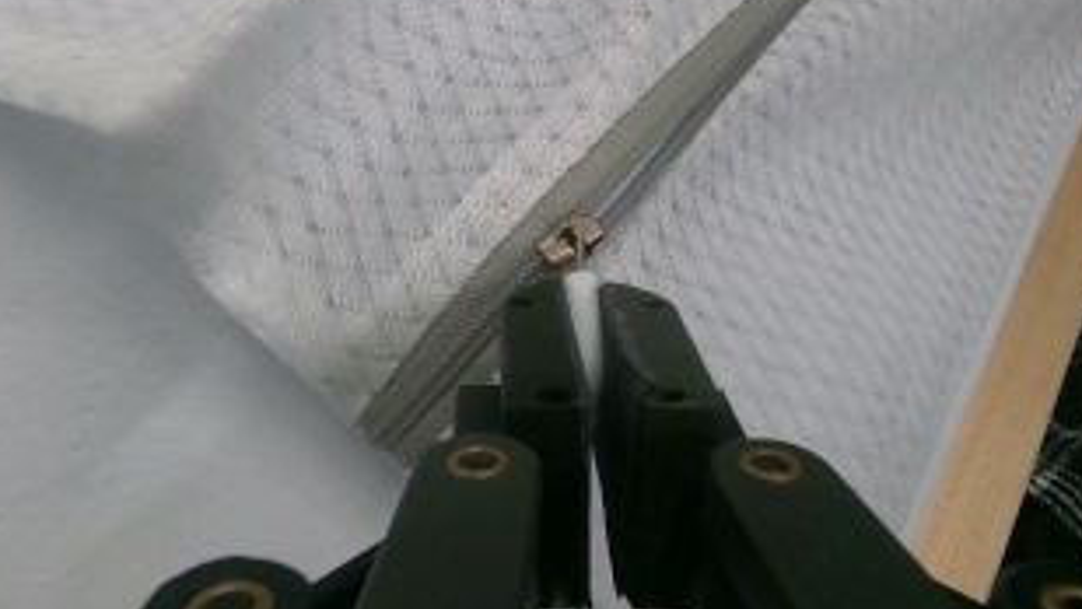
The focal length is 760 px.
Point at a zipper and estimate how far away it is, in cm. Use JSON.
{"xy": [597, 190], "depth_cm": 14.5}
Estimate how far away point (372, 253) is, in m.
0.130
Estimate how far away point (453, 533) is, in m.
0.067
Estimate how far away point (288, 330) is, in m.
0.128
